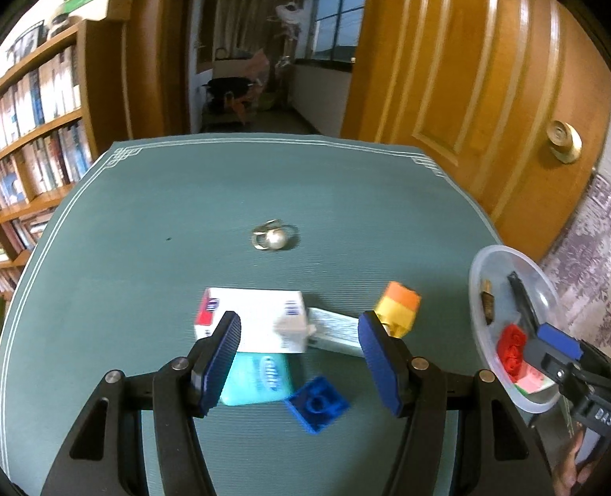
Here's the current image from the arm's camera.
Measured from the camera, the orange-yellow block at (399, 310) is 183 mm away.
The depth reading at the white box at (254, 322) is 154 mm.
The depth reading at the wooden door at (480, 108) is 360 mm.
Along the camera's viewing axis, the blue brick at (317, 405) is 135 mm out.
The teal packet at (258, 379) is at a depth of 145 mm.
